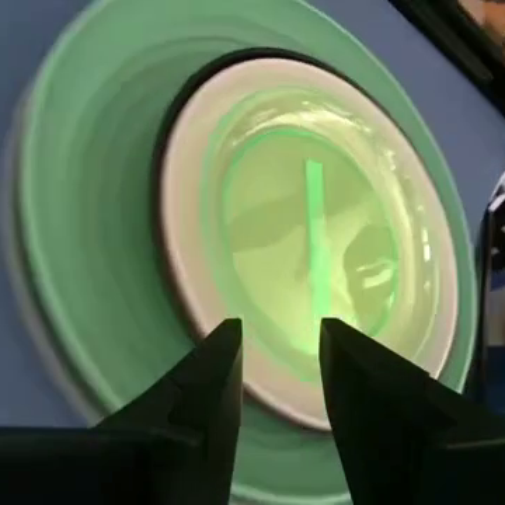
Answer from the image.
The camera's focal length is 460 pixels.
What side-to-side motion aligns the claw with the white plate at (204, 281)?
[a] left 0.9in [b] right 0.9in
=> a
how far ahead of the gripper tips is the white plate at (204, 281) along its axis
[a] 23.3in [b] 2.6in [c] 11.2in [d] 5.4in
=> b
